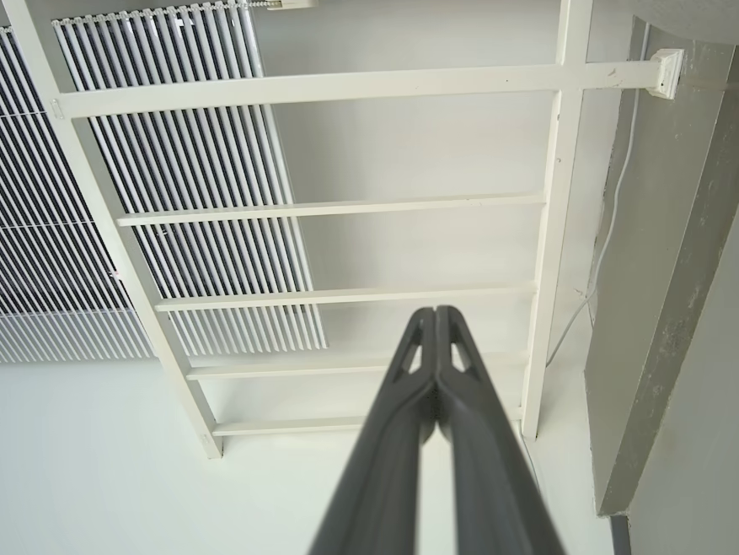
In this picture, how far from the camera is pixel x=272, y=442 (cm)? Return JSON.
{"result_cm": 115.8}

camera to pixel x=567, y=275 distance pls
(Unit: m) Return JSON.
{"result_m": 1.023}

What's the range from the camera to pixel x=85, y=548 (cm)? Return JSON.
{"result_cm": 115.3}

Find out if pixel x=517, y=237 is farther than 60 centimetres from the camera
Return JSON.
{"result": true}

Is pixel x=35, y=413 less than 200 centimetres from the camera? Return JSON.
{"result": true}

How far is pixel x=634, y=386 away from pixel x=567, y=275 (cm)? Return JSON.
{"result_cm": 34.5}

